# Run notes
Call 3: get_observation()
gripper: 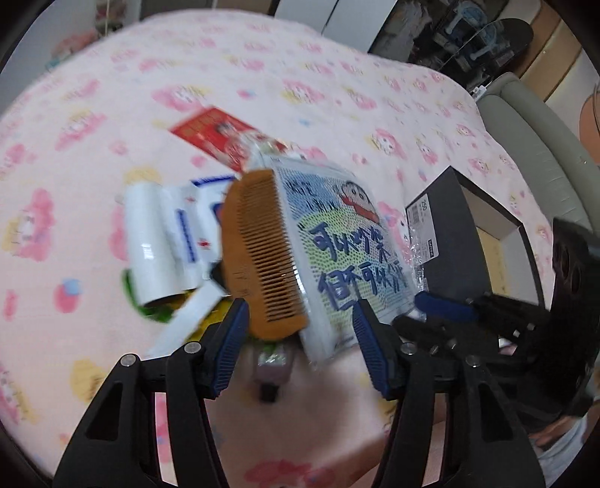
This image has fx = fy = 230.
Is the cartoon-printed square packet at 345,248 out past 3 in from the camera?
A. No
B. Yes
B
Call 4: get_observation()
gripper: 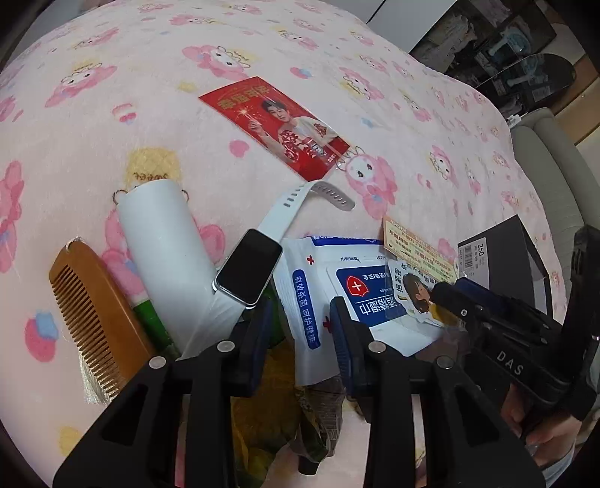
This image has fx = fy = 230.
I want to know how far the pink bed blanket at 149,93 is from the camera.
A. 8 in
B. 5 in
B
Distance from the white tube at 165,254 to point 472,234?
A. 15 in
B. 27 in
A
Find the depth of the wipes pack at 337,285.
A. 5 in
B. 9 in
A
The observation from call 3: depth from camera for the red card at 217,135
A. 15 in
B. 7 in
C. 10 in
C
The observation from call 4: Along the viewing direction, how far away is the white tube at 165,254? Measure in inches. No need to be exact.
3 in
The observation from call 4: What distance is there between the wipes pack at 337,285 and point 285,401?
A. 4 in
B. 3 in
B
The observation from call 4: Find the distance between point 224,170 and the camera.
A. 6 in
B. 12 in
A
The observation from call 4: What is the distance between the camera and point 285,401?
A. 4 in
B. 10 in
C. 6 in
A
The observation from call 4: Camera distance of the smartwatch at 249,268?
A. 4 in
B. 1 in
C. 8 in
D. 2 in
A
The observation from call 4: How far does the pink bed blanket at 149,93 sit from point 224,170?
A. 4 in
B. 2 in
A
